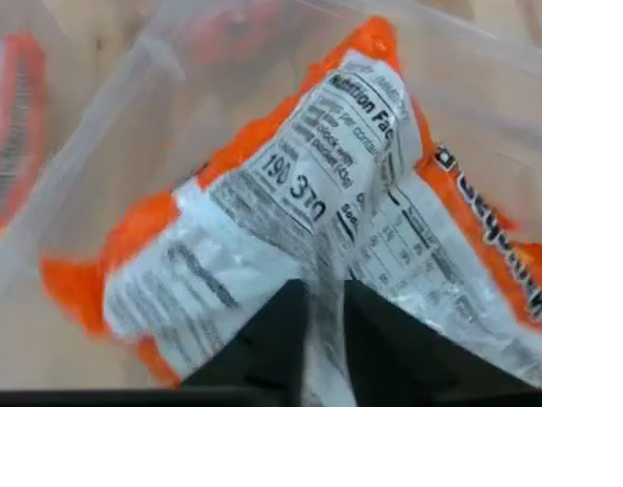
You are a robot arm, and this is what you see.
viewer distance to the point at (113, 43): 35 cm
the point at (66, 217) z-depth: 31 cm
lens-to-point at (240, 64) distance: 34 cm
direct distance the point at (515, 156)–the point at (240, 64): 21 cm
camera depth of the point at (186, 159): 32 cm
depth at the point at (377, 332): 8 cm
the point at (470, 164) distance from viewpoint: 30 cm
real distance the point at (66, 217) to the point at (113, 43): 14 cm
